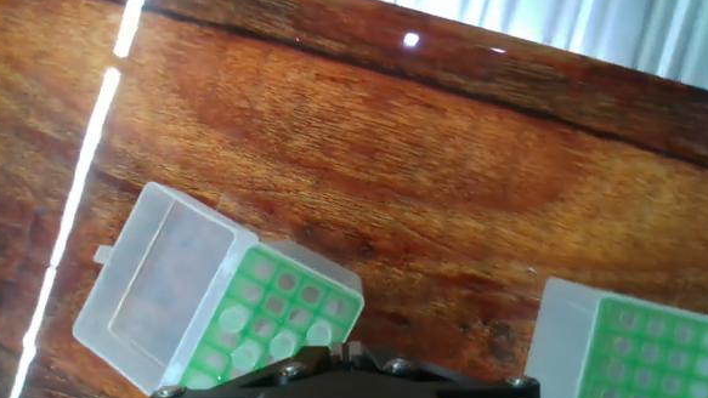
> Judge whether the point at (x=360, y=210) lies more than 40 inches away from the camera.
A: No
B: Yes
A: No
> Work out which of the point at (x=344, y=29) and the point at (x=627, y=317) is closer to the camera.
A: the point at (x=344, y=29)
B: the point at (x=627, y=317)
B: the point at (x=627, y=317)
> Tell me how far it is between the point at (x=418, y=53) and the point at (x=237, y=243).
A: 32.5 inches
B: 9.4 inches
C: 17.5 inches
B: 9.4 inches
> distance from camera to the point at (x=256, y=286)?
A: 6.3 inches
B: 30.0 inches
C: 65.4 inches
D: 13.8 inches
D: 13.8 inches
